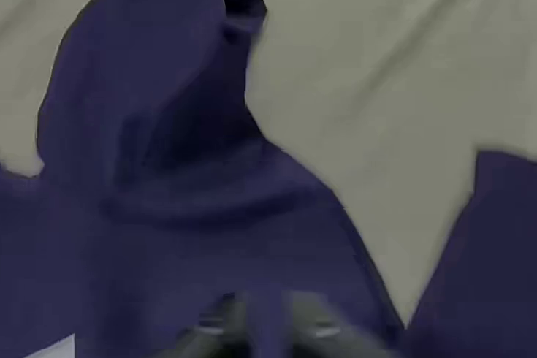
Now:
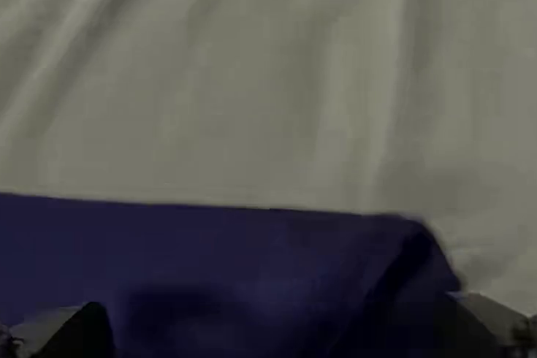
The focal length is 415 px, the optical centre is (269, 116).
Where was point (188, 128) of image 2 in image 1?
[474, 54]
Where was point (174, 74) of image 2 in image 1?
[468, 35]
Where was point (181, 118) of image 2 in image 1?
[472, 50]
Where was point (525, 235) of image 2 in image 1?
out of view
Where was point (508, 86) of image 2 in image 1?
out of view
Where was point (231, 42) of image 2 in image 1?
[489, 32]
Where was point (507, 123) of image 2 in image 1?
out of view
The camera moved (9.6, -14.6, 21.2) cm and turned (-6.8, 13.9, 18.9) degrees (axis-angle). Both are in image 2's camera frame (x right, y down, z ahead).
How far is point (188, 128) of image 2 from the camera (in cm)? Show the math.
Same point in image 1: (474, 54)
Lens distortion: too large to triangulate
Depth ≈ 15.2 cm
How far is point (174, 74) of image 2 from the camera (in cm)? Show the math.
Same point in image 1: (468, 35)
Lens distortion: too large to triangulate
Depth ≈ 16.4 cm
